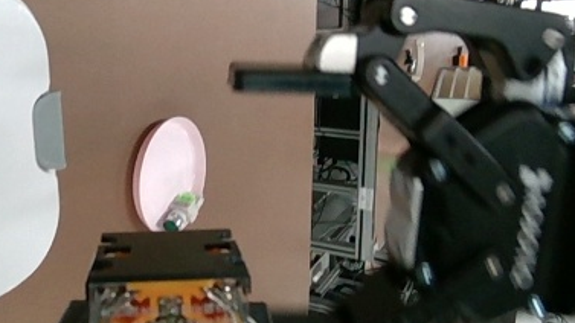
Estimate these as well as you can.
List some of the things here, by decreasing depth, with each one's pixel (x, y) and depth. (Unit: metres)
1. white plastic container: [185, 207]; 0.946 m
2. pink plate: [170, 162]; 0.907 m

